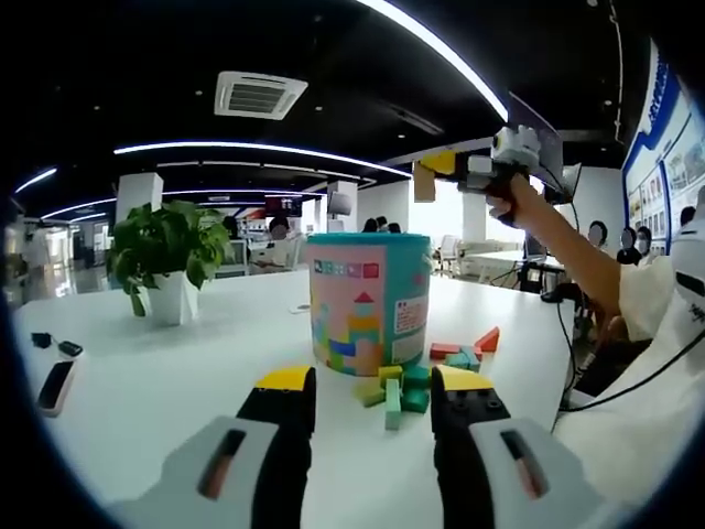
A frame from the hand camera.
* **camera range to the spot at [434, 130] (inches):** 142
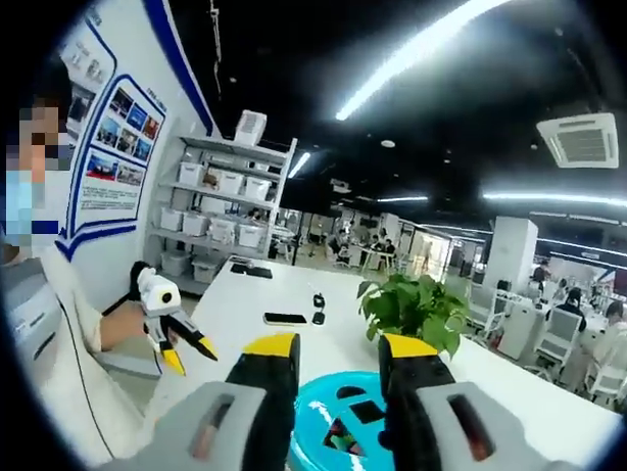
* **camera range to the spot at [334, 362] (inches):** 22
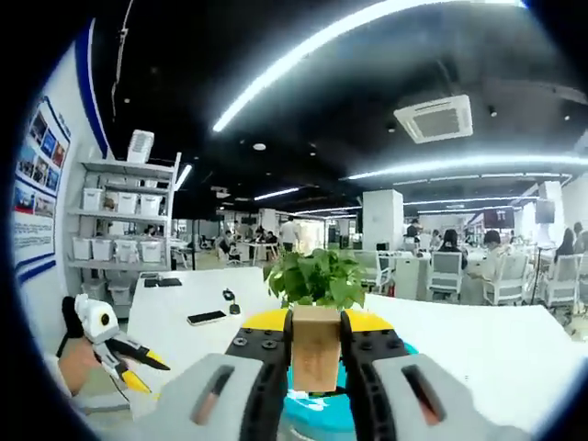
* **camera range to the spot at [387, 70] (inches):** 54
